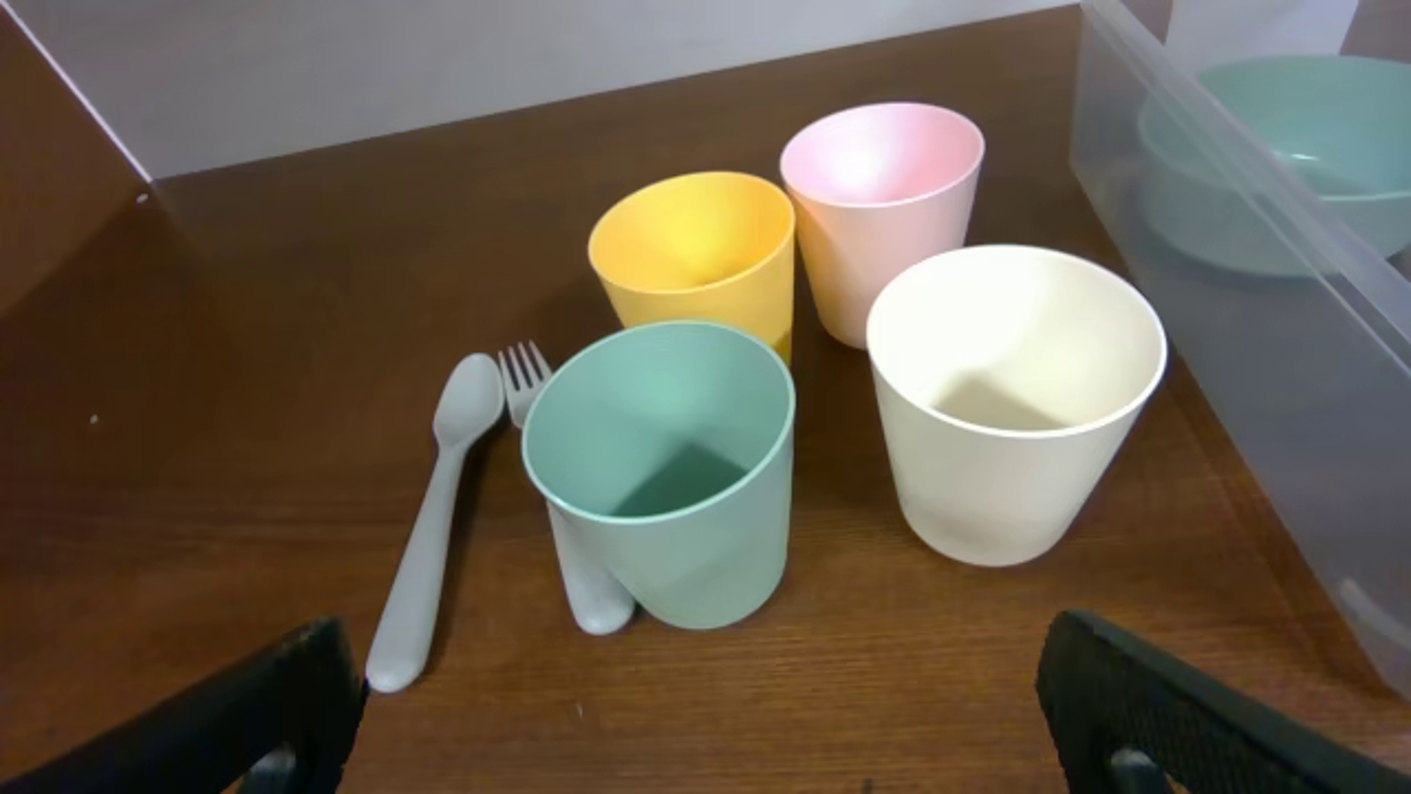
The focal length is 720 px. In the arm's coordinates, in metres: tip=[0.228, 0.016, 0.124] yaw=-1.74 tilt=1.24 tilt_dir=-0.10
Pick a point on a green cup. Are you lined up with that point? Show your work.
Green cup: pixel (658, 428)
Where the gripper would land if lowered vertically: below the picture
Offset right in the picture ≈ -0.035 m
Offset up in the picture ≈ 0.126 m
Picture right, in the arm's axes = (cos(yaw), sin(yaw)) = (cos(-1.74), sin(-1.74)) = (-0.168, -0.986)
Picture up, in the arm's axes = (-sin(yaw), cos(yaw)) = (0.986, -0.168)
Move = offset right * picture right + offset up * picture up = -0.035 * (-0.168, -0.986) + 0.126 * (0.986, -0.168) = (0.130, 0.013) m
New position = tip + move = (0.228, 0.016) + (0.130, 0.013) = (0.358, 0.029) m
Length of the move = sqrt(0.130^2 + 0.013^2) = 0.131 m
Lined up (within 0.02 m)? 0.131 >= 0.02, so no
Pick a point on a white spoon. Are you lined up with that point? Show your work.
White spoon: pixel (472, 398)
Where the gripper would land if lowered vertically: below the picture
Offset right in the picture ≈ -0.135 m
Offset up in the picture ≈ 0.190 m
Picture right, in the arm's axes = (cos(yaw), sin(yaw)) = (cos(-1.74), sin(-1.74)) = (-0.168, -0.986)
Picture up, in the arm's axes = (-sin(yaw), cos(yaw)) = (0.986, -0.168)
Move = offset right * picture right + offset up * picture up = -0.135 * (-0.168, -0.986) + 0.190 * (0.986, -0.168) = (0.210, 0.101) m
New position = tip + move = (0.228, 0.016) + (0.210, 0.101) = (0.438, 0.117) m
Length of the move = sqrt(0.210^2 + 0.101^2) = 0.233 m
Lined up (within 0.02 m)? 0.233 >= 0.02, so no
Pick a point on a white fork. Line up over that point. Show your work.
White fork: pixel (600, 598)
Where the gripper would land if lowered vertically: below the picture
Offset right in the picture ≈ -0.063 m
Offset up in the picture ≈ 0.084 m
Picture right, in the arm's axes = (cos(yaw), sin(yaw)) = (cos(-1.74), sin(-1.74)) = (-0.168, -0.986)
Picture up, in the arm's axes = (-sin(yaw), cos(yaw)) = (0.986, -0.168)
Move = offset right * picture right + offset up * picture up = -0.063 * (-0.168, -0.986) + 0.084 * (0.986, -0.168) = (0.093, 0.048) m
New position = tip + move = (0.228, 0.016) + (0.093, 0.048) = (0.321, 0.064) m
Length of the move = sqrt(0.093^2 + 0.048^2) = 0.105 m
Lined up to begin with (within 0.02 m)? 0.105 >= 0.02, so no
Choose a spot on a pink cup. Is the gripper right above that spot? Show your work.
Pink cup: pixel (878, 164)
Where the gripper would land if lowered vertically: below the picture
Offset right in the picture ≈ 0.060 m
Offset up in the picture ≈ 0.248 m
Picture right, in the arm's axes = (cos(yaw), sin(yaw)) = (cos(-1.74), sin(-1.74)) = (-0.168, -0.986)
Picture up, in the arm's axes = (-sin(yaw), cos(yaw)) = (0.986, -0.168)
Move = offset right * picture right + offset up * picture up = 0.060 * (-0.168, -0.986) + 0.248 * (0.986, -0.168) = (0.234, -0.101) m
New position = tip + move = (0.228, 0.016) + (0.234, -0.101) = (0.462, -0.085) m
Length of the move = sqrt(0.234^2 + (-0.101)^2) = 0.255 m
Lined up (within 0.02 m)? 0.255 >= 0.02, so no
